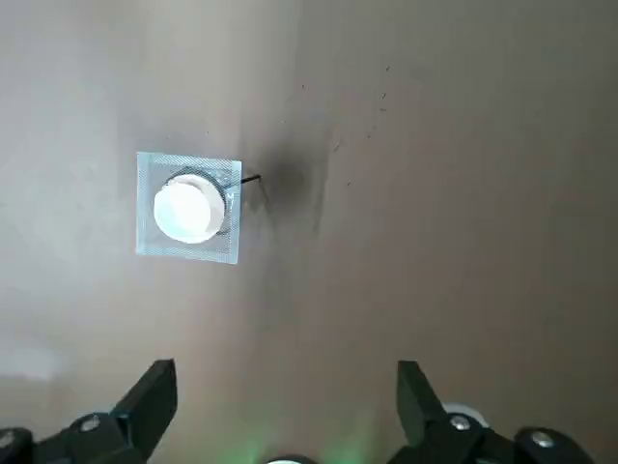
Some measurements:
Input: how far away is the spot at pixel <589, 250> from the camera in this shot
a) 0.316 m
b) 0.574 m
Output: b) 0.574 m
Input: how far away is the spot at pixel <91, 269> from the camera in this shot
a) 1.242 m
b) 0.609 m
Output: b) 0.609 m
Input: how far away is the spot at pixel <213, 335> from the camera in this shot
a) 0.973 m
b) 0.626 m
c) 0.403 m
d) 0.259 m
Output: b) 0.626 m
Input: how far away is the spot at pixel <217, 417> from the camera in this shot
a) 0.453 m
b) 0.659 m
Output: b) 0.659 m
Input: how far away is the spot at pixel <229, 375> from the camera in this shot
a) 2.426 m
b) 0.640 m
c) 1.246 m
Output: b) 0.640 m
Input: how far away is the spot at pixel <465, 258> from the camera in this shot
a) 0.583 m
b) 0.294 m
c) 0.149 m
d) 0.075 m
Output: a) 0.583 m
